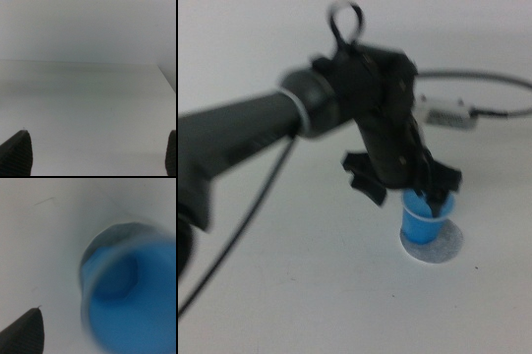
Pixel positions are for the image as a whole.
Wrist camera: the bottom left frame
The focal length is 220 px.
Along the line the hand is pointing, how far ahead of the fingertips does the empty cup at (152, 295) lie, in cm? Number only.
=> 6.9
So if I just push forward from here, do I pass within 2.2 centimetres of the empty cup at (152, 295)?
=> no
